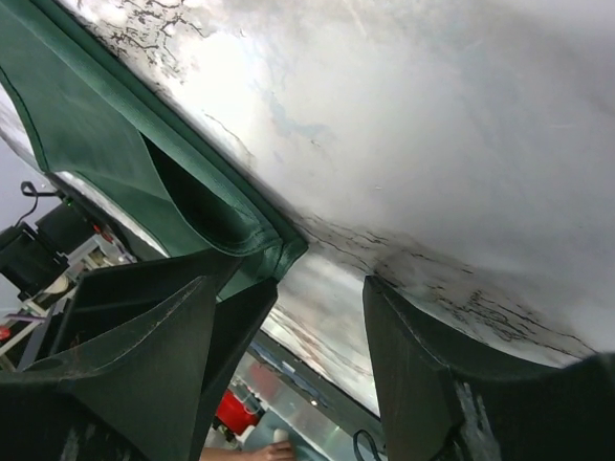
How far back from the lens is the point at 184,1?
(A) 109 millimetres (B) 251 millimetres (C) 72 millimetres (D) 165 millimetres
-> A
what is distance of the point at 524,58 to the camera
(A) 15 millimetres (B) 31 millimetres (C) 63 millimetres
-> C
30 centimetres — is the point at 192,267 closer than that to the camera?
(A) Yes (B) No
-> A
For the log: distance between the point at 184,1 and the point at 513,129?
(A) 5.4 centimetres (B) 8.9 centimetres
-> B
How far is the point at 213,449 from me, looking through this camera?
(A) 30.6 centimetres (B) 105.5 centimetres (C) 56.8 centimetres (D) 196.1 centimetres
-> B
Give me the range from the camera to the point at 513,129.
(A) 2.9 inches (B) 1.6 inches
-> A
